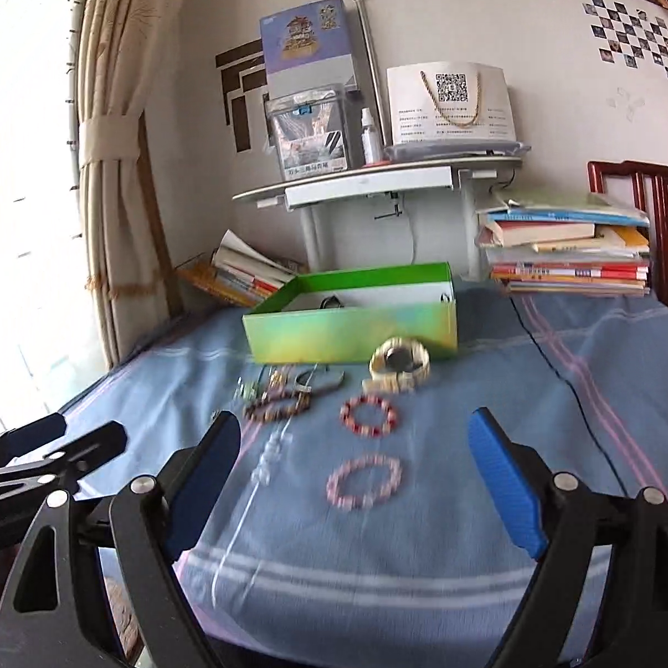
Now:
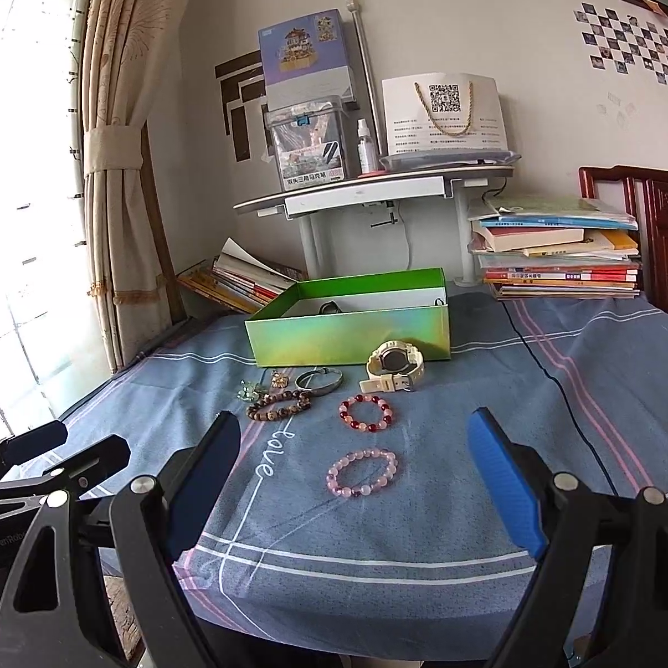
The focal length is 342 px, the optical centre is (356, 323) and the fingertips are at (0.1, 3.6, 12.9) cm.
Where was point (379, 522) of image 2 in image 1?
[381, 534]
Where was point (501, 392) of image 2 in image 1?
[510, 395]
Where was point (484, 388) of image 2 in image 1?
[493, 390]
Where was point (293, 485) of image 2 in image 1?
[291, 493]
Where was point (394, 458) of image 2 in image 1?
[399, 465]
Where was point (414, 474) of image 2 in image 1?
[418, 483]
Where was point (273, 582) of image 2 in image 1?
[270, 597]
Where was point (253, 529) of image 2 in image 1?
[248, 539]
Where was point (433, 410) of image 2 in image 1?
[440, 414]
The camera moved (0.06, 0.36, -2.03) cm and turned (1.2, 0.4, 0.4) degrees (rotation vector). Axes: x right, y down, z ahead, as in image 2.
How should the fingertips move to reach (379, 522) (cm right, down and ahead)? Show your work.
Same point in image 1: (381, 534)
Lens distortion: too large to triangulate
Estimated depth ≈ 21.7 cm
Right of the camera ≈ 1.7 cm
Down from the camera ≈ 14.3 cm
From the fingertips = (right, down, depth) - fingertips = (1.7, 14.3, 21.7) - (0.1, 3.6, 12.9) = (1.6, 10.7, 8.8) cm
Between the fingers? no
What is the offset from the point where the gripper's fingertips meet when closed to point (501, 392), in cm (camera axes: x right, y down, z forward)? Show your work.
Same point in image 1: (510, 395)
Lens distortion: too large to triangulate
Estimated depth ≈ 33.8 cm
Right of the camera ≈ 15.5 cm
Down from the camera ≈ 7.4 cm
From the fingertips = (right, down, depth) - fingertips = (15.5, 7.4, 33.8) - (0.1, 3.6, 12.9) = (15.4, 3.8, 20.9) cm
Between the fingers? no
